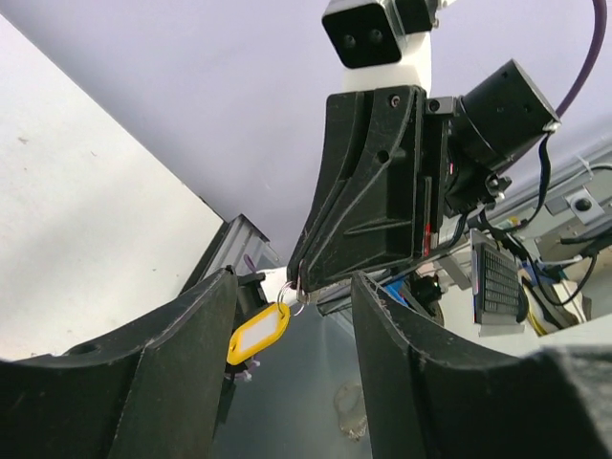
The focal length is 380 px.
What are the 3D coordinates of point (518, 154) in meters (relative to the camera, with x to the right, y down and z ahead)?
(0.160, -0.059, 0.277)

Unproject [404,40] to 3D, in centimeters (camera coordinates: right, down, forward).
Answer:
(5.9, -11.3, 21.9)

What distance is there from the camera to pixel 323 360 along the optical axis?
81.8 centimetres

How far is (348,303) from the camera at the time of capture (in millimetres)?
889

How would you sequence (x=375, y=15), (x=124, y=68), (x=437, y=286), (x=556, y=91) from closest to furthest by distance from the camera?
(x=375, y=15) < (x=556, y=91) < (x=124, y=68) < (x=437, y=286)

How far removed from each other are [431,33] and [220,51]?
1.156ft

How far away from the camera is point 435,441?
0.059 metres

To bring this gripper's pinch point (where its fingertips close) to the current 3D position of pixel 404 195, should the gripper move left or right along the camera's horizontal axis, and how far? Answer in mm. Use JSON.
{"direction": "right", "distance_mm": 63}

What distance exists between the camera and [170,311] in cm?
9.9

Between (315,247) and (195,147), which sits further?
(195,147)

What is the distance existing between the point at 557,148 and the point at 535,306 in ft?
7.299

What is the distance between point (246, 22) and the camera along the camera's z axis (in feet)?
2.034

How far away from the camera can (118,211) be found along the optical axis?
0.600 metres

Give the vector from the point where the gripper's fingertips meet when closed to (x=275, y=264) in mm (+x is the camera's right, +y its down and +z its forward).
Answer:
(-59, 53, 709)

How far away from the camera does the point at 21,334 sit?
0.418 m

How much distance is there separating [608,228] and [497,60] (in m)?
0.307

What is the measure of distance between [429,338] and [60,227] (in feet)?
1.861

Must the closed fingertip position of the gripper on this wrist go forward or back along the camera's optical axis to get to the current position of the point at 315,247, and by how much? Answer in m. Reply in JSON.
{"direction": "forward", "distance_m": 0.034}

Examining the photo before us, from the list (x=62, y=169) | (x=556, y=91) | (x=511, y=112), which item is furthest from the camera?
(x=556, y=91)

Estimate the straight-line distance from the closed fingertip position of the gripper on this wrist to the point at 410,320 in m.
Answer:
0.065

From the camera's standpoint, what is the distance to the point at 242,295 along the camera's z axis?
20.48 inches

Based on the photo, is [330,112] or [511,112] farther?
[511,112]

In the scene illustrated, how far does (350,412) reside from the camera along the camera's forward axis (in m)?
0.791

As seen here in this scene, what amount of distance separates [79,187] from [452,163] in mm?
540

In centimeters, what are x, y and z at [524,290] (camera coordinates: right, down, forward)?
(55.2, 14.1, 93.2)

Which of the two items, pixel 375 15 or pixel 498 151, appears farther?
pixel 498 151

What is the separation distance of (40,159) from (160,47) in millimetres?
283
